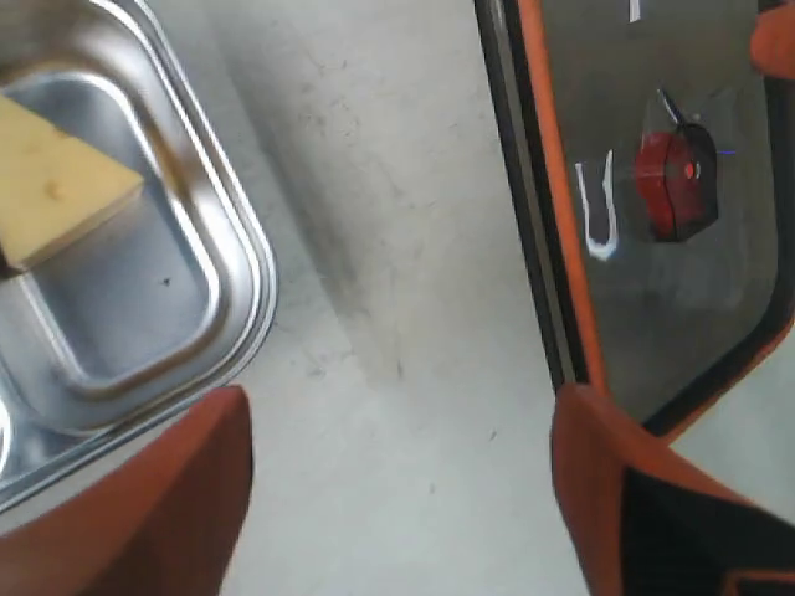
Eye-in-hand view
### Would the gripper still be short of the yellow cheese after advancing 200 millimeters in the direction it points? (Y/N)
N

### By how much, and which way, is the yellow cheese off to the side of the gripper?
116 millimeters to the left

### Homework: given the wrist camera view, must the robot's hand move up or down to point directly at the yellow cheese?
up

